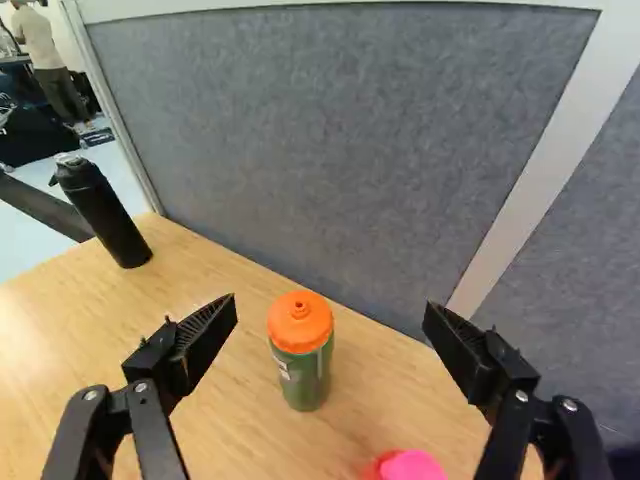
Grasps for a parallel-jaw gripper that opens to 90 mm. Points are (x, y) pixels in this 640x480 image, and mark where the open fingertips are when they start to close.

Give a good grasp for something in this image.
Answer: [[258, 329], [341, 320]]

